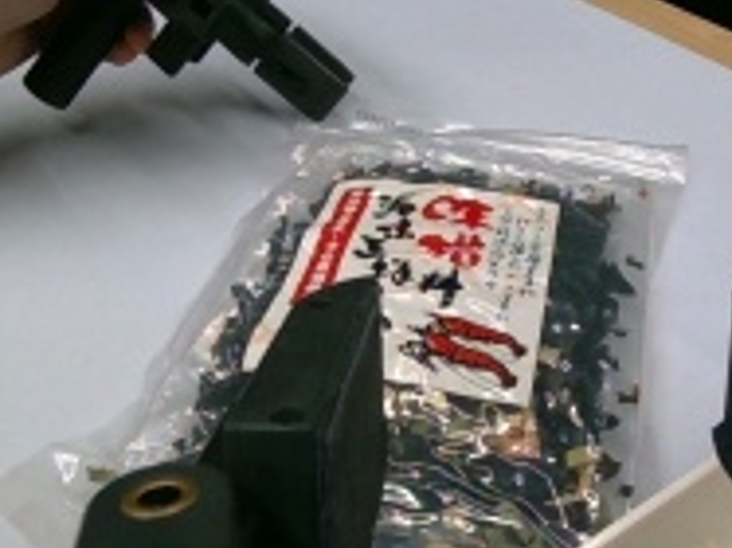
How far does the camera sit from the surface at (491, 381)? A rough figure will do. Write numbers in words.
twenty-eight centimetres
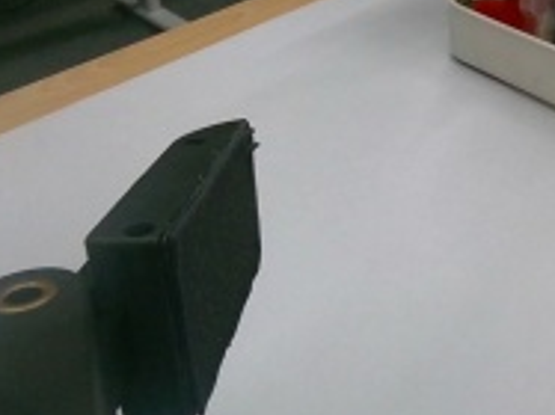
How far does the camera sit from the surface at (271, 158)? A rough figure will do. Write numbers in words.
forty centimetres
